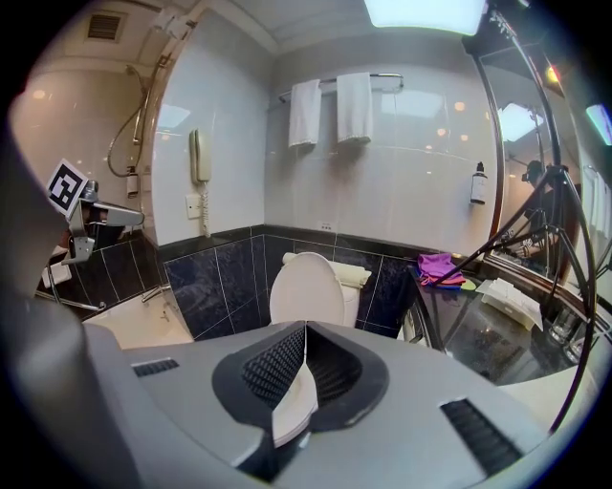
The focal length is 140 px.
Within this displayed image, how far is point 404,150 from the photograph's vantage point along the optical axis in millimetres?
450

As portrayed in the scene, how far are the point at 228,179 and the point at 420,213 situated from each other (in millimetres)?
854

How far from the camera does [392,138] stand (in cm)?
45.7

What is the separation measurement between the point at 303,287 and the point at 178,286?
1.717 feet

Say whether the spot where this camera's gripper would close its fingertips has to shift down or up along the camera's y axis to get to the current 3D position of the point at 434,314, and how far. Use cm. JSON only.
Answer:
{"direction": "down", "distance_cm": 11.4}

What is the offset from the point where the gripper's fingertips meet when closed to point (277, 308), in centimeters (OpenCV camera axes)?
(-13.1, 22.6, 53.5)

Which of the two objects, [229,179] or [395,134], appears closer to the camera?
[395,134]

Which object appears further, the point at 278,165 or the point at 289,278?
the point at 278,165

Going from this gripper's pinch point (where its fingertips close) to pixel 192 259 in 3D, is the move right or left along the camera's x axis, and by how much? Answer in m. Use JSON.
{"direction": "left", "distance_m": 0.471}

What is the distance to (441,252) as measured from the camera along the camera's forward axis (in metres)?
0.480

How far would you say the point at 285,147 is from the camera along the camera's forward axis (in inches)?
26.51

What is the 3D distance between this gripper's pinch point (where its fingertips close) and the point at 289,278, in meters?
0.516

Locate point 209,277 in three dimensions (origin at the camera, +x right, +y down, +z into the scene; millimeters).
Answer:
(-456, 131, 597)

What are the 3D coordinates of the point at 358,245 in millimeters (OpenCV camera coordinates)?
(236, -16, 648)

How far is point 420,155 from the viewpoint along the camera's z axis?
0.428 metres

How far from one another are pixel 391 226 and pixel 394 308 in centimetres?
41.5

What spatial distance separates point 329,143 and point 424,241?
1.973 ft

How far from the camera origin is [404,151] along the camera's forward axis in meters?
0.452

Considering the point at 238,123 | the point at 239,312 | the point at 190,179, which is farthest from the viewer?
the point at 239,312

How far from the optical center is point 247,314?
863mm

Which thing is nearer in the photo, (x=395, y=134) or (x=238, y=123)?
(x=395, y=134)

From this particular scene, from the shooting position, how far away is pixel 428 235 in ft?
1.627

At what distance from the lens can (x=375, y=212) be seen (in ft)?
1.892

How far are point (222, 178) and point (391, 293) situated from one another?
37.81 inches

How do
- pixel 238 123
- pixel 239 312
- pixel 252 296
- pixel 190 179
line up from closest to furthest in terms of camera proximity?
pixel 190 179
pixel 238 123
pixel 239 312
pixel 252 296

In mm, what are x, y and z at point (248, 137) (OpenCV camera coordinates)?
(-305, -583, 606)

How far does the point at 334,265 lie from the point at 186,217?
66.6cm
